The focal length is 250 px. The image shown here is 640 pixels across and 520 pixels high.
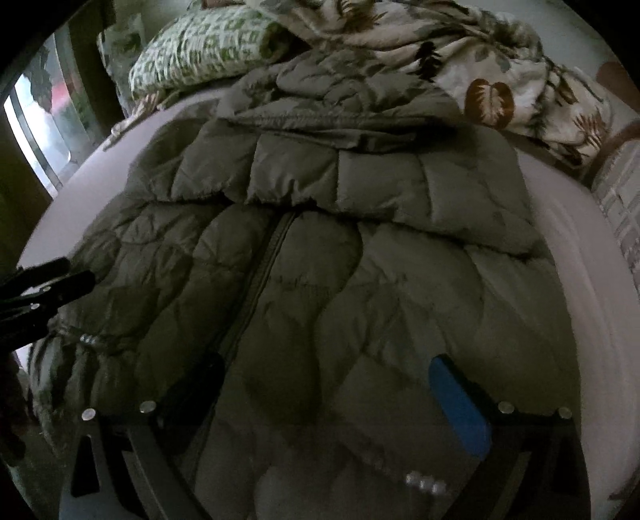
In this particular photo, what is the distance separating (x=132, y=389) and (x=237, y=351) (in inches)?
3.36

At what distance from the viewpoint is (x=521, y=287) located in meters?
0.154

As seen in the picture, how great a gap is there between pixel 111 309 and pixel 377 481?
0.734 feet

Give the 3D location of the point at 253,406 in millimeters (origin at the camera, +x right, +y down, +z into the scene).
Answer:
(-39, 69, 124)

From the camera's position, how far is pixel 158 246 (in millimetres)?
180

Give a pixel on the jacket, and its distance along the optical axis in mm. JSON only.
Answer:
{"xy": [360, 280], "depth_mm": 165}

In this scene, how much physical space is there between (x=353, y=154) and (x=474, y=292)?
0.139 meters

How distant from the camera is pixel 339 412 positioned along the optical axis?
12.2 cm

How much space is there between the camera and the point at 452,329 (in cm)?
14.3

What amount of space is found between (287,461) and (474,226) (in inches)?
7.86

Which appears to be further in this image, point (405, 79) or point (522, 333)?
point (405, 79)

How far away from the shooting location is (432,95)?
0.191 m

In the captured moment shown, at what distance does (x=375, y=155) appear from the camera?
0.178m

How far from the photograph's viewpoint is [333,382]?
5.17 inches

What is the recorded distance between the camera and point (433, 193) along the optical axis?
0.556ft

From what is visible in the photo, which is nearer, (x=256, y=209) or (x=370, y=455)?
(x=370, y=455)

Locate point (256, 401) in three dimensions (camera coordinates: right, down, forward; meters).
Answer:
(-0.037, 0.066, 0.126)

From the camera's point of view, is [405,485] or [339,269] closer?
[405,485]
